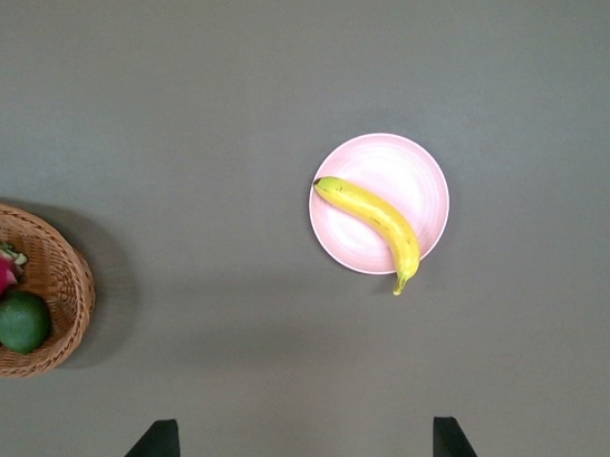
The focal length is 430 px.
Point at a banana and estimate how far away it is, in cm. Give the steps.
Pixel: (375, 219)
Endpoints: (340, 178), (414, 275)
Size in pixels = √((414 - 340)² + (275 - 178)²) = 122 px
Real size ≈ 16.8 cm
Depth = focal length · real size / size in pixels = 430 · 16.8 / 122 = 59.2 cm
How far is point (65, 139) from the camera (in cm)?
62.4
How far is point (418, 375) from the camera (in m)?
0.674
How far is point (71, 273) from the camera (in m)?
0.582
